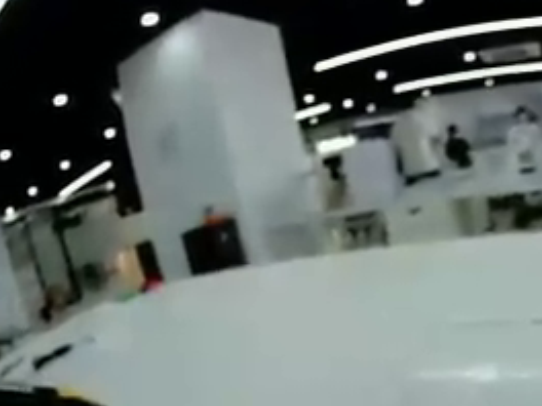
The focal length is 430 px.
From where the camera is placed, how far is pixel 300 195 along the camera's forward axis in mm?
2752

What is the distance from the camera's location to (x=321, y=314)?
770mm

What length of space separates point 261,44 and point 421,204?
1774mm

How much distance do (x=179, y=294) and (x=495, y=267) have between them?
3.148ft

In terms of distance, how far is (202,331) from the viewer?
882mm

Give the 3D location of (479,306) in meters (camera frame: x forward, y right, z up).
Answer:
(0.596, 0.317, -0.151)

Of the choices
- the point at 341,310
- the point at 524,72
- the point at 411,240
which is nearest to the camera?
the point at 341,310

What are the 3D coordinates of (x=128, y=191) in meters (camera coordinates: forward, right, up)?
(3.386, -1.143, 0.145)

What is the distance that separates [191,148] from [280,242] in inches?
34.96

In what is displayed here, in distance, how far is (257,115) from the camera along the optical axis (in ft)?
9.887

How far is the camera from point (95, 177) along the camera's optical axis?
5.831m

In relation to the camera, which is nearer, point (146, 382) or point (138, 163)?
point (146, 382)

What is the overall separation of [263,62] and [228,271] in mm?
2101

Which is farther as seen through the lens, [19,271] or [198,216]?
[19,271]

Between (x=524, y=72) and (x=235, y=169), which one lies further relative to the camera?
(x=524, y=72)

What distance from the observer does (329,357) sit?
565mm

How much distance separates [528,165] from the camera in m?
2.188

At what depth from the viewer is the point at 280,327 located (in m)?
0.761

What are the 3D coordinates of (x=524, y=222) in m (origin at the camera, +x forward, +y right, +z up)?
(3.743, 2.433, -0.087)

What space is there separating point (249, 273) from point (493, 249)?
2.477 ft

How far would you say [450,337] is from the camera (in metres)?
0.518

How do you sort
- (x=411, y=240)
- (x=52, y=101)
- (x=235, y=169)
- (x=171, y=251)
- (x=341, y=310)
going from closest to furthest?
(x=341, y=310), (x=411, y=240), (x=235, y=169), (x=171, y=251), (x=52, y=101)

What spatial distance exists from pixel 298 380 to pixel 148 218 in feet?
9.498
